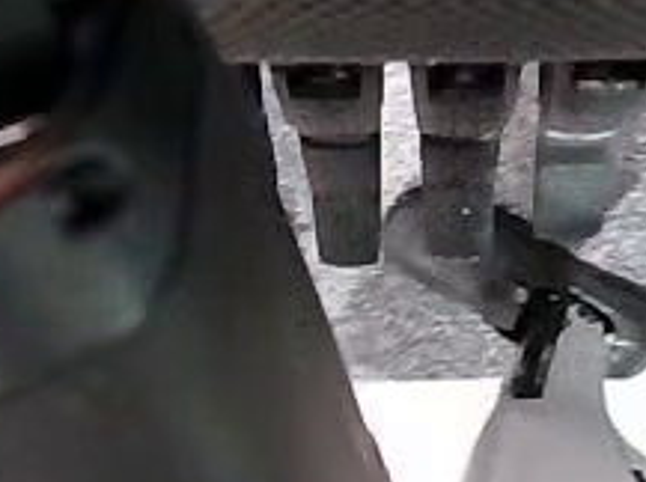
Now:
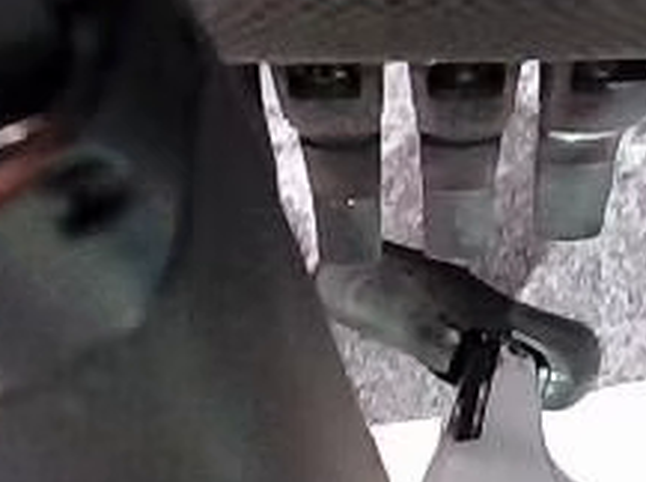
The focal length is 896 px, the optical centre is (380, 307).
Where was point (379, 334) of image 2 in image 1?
[444, 288]
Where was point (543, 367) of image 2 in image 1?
[610, 332]
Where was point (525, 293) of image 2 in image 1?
[597, 256]
